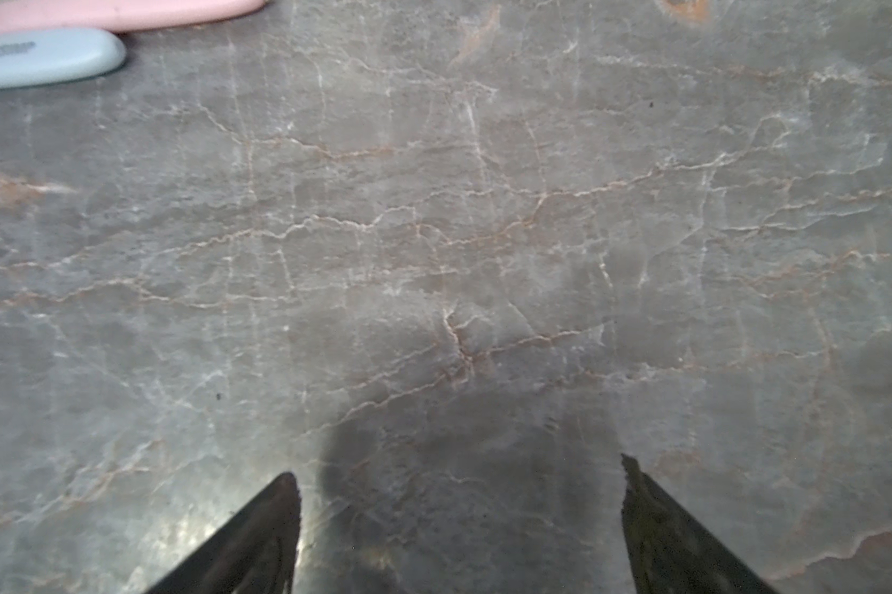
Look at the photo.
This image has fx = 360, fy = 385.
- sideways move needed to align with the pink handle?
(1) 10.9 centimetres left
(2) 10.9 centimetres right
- (1)
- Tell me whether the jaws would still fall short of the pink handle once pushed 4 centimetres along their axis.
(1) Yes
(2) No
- (1)
